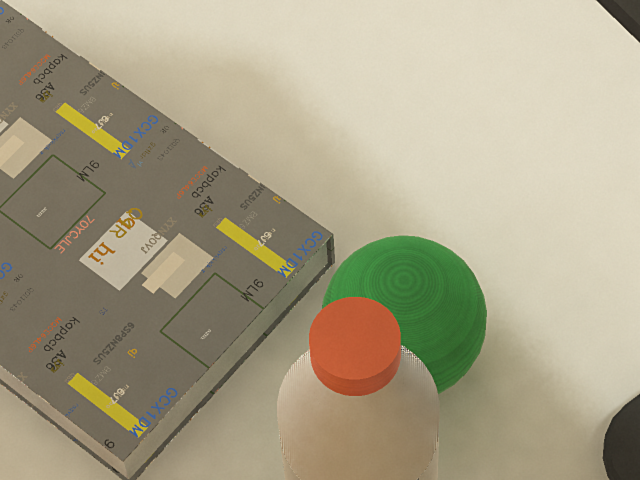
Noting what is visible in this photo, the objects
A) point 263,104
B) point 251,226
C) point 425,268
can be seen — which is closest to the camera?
point 425,268

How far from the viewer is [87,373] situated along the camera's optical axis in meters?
0.879

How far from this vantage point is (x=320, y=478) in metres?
0.750

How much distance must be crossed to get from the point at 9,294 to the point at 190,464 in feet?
0.336

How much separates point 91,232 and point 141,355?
0.202 ft

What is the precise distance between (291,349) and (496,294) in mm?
90

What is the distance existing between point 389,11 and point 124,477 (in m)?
0.252

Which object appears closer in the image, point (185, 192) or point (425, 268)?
point (425, 268)

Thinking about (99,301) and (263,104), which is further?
(263,104)

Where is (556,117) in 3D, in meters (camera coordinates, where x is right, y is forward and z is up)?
(0.104, 0.960, 0.054)

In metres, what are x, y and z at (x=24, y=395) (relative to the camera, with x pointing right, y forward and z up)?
(-0.122, 0.900, -0.064)

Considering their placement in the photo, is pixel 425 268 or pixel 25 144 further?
pixel 25 144

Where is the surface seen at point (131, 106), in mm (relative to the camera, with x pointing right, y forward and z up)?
(-81, 939, 57)

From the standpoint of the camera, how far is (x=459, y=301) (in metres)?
0.853

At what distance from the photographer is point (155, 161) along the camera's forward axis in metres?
0.925

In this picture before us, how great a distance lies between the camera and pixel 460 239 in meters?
0.932

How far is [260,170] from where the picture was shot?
952 millimetres

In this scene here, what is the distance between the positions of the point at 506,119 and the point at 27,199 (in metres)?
0.212

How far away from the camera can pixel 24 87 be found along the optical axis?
946 millimetres

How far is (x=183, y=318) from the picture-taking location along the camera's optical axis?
88.9 centimetres

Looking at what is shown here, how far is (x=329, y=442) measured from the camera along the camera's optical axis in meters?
0.736

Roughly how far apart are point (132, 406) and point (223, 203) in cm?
9.9

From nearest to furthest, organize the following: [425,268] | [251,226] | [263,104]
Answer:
1. [425,268]
2. [251,226]
3. [263,104]
